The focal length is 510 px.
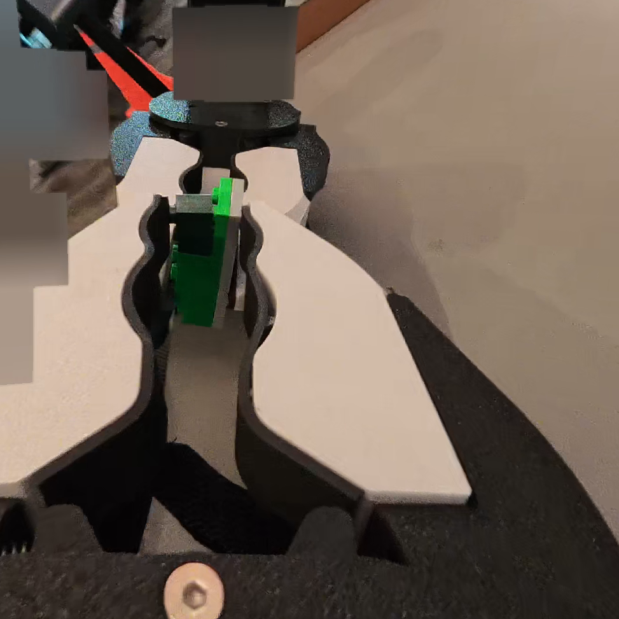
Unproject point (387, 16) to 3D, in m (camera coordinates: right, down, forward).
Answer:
(0.051, -0.204, 0.350)

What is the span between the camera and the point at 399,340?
0.091 meters

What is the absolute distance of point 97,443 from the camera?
0.215 feet

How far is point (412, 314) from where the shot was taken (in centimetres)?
9.7

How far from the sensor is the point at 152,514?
252 millimetres

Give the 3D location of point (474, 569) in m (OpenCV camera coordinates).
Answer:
(0.016, 0.027, 0.065)

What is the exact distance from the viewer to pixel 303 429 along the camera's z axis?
0.074 meters

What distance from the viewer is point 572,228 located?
209mm

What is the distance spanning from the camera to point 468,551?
0.066 meters

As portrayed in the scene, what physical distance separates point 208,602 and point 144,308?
5.9cm

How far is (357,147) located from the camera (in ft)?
0.987

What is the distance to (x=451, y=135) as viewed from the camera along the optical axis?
10.42 inches

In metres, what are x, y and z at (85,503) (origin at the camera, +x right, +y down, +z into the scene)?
(-0.030, 0.026, 0.067)
